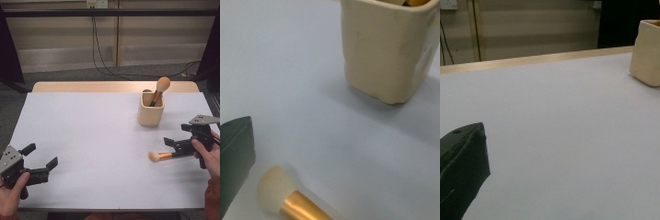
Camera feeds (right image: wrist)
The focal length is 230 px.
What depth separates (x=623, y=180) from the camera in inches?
9.01

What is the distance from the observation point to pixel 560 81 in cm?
42.6

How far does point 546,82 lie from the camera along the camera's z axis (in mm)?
417

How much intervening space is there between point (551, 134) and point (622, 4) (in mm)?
1296

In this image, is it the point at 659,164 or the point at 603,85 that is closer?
the point at 659,164

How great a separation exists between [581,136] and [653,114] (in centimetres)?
13.6

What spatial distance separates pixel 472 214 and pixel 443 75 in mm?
294

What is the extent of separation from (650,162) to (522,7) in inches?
58.81

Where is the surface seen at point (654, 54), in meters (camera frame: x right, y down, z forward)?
(0.188, -0.101, 0.397)

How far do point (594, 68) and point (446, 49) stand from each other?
1.184m

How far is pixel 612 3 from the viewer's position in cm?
137.3

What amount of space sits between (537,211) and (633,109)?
0.231 meters

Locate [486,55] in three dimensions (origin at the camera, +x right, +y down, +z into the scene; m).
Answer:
(-0.414, -0.362, 1.574)

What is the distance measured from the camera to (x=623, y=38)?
1388 mm

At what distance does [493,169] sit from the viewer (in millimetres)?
237

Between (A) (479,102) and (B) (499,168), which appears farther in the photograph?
(A) (479,102)

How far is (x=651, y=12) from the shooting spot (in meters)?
1.197

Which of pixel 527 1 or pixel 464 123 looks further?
pixel 527 1

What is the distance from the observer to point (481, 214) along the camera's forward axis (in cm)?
19.5

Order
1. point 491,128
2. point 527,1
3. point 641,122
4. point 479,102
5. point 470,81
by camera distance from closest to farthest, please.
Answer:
point 491,128 < point 641,122 < point 479,102 < point 470,81 < point 527,1

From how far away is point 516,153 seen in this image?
10.19 inches

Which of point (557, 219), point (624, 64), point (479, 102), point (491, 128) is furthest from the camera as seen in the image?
point (624, 64)

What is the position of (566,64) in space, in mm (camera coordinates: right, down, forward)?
(38, -99, 501)
